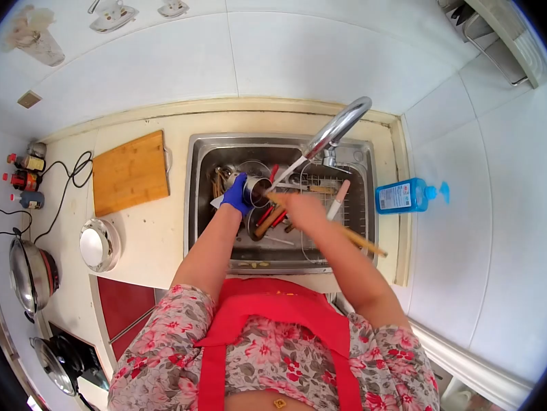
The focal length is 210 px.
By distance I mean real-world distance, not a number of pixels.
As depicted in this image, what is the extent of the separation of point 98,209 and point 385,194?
0.974 metres

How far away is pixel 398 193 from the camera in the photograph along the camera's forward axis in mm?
530

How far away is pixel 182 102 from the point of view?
1.887 ft

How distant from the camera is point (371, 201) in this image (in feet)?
2.130

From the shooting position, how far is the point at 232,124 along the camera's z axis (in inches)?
24.92

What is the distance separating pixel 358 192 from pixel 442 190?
1.036 feet

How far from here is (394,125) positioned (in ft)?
2.149

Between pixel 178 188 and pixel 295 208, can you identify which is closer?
pixel 295 208

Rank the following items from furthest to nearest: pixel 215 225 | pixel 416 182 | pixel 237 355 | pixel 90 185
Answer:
pixel 90 185
pixel 416 182
pixel 215 225
pixel 237 355

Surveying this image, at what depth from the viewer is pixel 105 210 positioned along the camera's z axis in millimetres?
572

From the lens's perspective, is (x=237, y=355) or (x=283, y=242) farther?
(x=283, y=242)

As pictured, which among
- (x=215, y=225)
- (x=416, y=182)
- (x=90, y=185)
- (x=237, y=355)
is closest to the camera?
(x=237, y=355)

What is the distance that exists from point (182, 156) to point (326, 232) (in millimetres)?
485

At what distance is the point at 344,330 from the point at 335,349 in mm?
53

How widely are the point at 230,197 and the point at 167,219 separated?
0.796 ft

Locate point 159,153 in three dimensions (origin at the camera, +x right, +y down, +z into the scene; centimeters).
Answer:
(-36.7, -16.8, 59.2)

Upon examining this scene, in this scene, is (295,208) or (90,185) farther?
(90,185)

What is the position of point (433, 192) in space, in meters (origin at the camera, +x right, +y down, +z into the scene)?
(0.417, -0.035, 0.432)

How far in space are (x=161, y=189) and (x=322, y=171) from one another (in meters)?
0.541

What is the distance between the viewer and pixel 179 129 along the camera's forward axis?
61.9 centimetres

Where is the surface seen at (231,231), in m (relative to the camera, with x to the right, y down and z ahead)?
(-0.091, 0.056, 0.447)

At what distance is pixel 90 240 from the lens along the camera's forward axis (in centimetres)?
47.4

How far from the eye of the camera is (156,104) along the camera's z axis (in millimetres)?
574
